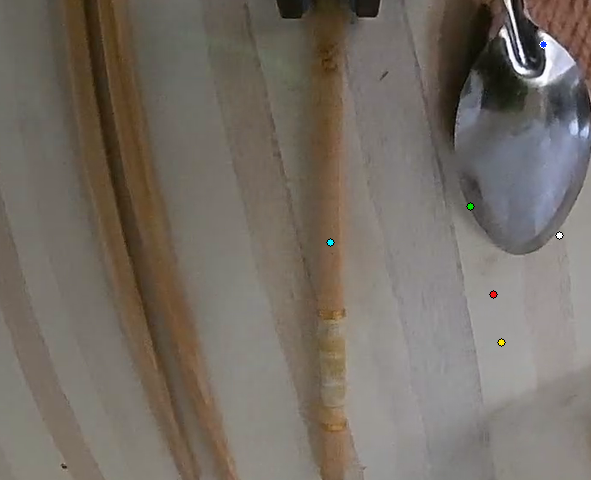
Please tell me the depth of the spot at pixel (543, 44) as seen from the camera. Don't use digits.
four inches
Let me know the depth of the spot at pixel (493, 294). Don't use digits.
five inches
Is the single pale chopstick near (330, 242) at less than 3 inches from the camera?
no
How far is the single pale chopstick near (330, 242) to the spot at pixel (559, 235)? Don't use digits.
two inches
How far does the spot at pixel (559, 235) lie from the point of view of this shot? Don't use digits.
five inches
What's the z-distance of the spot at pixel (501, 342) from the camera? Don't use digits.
five inches
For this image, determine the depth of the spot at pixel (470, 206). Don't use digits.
five inches
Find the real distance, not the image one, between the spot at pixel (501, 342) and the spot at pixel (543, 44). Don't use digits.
three inches
